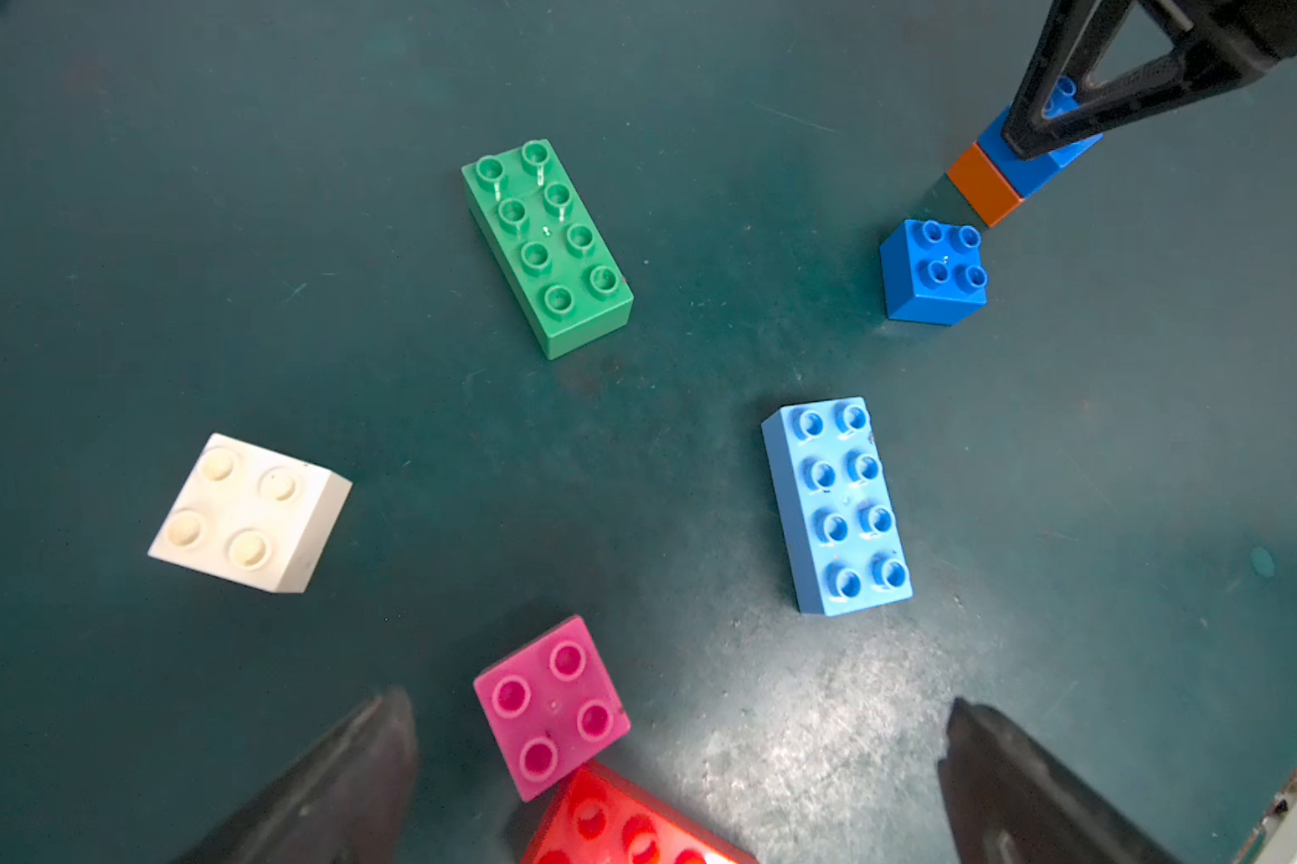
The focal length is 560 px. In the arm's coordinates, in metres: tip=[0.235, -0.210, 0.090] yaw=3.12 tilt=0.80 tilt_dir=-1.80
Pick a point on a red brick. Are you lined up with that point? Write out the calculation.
Red brick: pixel (641, 862)
Spot straight below the gripper: (625, 685)
Offset right in the image ≈ 0.003 m
Offset up in the image ≈ -0.036 m
Image right, in the arm's axes = (cos(yaw), sin(yaw)) = (cos(3.12), sin(3.12)) = (-1.000, 0.022)
Image up, in the arm's axes = (-sin(yaw), cos(yaw)) = (-0.022, -1.000)
Move = offset right × image right + offset up × image up = 0.003 × (-1.000, 0.022) + (-0.036) × (-0.022, -1.000) = (-0.002, 0.036) m
Goal = tip + move = (0.235, -0.210) + (-0.002, 0.036) = (0.233, -0.174) m
Distance to move = √((-0.002)² + 0.036²) = 0.036 m
Lined up (within 0.02 m)? 0.036 ≥ 0.02, so no
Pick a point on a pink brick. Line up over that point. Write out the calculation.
Pink brick: pixel (553, 708)
Spot straight below the gripper: (625, 685)
Offset right in the image ≈ -0.021 m
Offset up in the image ≈ -0.002 m
Image right, in the arm's axes = (cos(yaw), sin(yaw)) = (cos(3.12), sin(3.12)) = (-1.000, 0.022)
Image up, in the arm's axes = (-sin(yaw), cos(yaw)) = (-0.022, -1.000)
Move = offset right × image right + offset up × image up = -0.021 × (-1.000, 0.022) + (-0.002) × (-0.022, -1.000) = (0.021, 0.002) m
Goal = tip + move = (0.235, -0.210) + (0.021, 0.002) = (0.256, -0.208) m
Distance to move = √(0.021² + 0.002²) = 0.021 m
Lined up already (within 0.02 m)? 0.021 ≥ 0.02, so no
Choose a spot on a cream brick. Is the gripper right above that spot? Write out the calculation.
Cream brick: pixel (249, 510)
Spot straight below the gripper: (625, 685)
Offset right in the image ≈ -0.101 m
Offset up in the image ≈ 0.044 m
Image right, in the arm's axes = (cos(yaw), sin(yaw)) = (cos(3.12), sin(3.12)) = (-1.000, 0.022)
Image up, in the arm's axes = (-sin(yaw), cos(yaw)) = (-0.022, -1.000)
Move = offset right × image right + offset up × image up = -0.101 × (-1.000, 0.022) + 0.044 × (-0.022, -1.000) = (0.100, -0.046) m
Goal = tip + move = (0.235, -0.210) + (0.100, -0.046) = (0.335, -0.256) m
Distance to move = √(0.100² + (-0.046)²) = 0.110 m
Lined up (within 0.02 m)? 0.110 ≥ 0.02, so no
